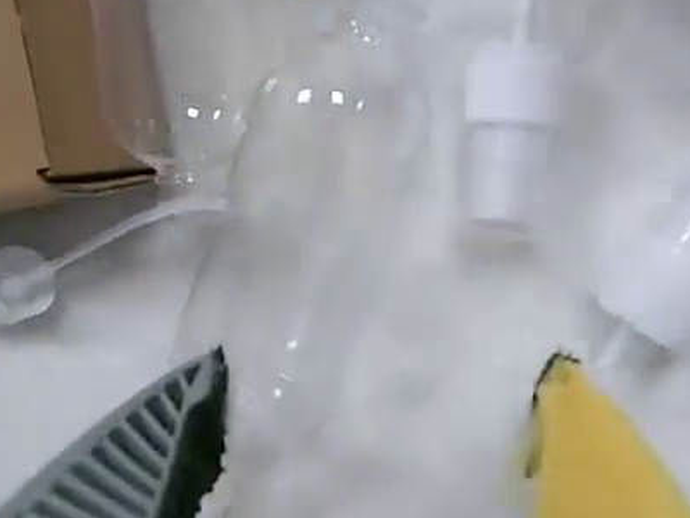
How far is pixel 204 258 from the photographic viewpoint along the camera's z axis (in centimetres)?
22.2

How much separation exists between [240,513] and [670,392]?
123mm

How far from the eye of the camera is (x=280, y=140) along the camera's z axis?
0.207 m

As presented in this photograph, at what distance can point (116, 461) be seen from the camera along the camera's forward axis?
0.100m

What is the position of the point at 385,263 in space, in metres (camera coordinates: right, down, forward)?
(0.010, 0.001, 0.203)

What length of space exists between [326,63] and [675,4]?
0.257ft

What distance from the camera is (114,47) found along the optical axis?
0.669 ft

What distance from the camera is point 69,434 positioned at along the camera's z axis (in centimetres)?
25.3

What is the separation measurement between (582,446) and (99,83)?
0.483 ft

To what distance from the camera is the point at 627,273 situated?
0.179m

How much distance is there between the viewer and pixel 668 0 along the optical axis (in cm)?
17.2

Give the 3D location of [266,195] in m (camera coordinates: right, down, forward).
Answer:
(-0.021, -0.017, 0.211)

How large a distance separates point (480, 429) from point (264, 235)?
0.246 feet

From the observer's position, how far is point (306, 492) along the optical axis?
0.732ft

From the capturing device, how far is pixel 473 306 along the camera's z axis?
0.646 ft

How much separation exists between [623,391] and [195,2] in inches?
5.73

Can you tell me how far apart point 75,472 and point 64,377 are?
0.540 feet

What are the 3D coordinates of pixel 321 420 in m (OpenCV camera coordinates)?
(-0.006, 0.045, 0.217)
